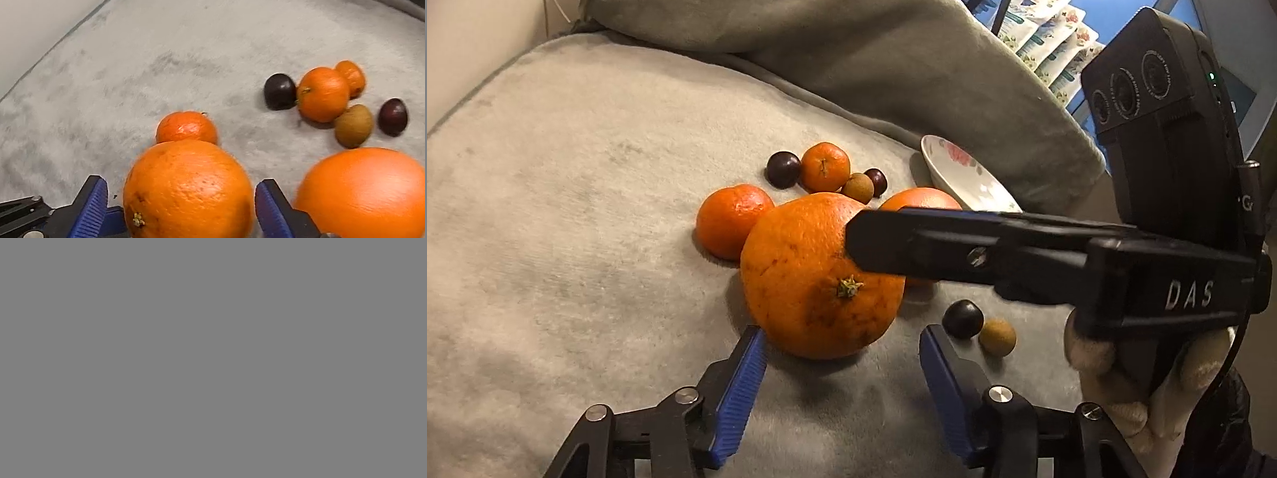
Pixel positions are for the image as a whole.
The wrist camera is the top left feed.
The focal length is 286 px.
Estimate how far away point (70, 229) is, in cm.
7.8
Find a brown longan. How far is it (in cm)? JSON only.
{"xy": [354, 119], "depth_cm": 15.4}
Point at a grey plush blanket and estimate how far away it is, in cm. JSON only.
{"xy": [177, 40], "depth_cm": 27.5}
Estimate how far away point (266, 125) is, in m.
0.194
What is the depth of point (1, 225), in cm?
15.1
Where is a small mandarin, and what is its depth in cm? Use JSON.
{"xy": [187, 128], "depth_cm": 17.8}
